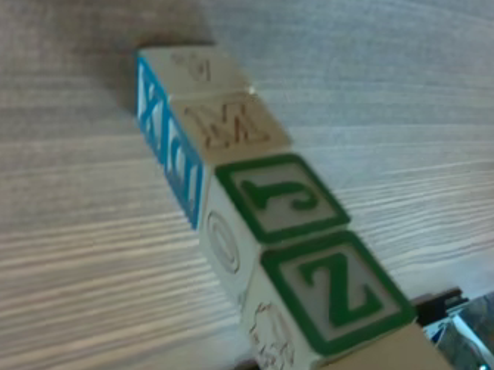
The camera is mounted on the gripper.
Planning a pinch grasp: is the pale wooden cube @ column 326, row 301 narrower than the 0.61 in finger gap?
No
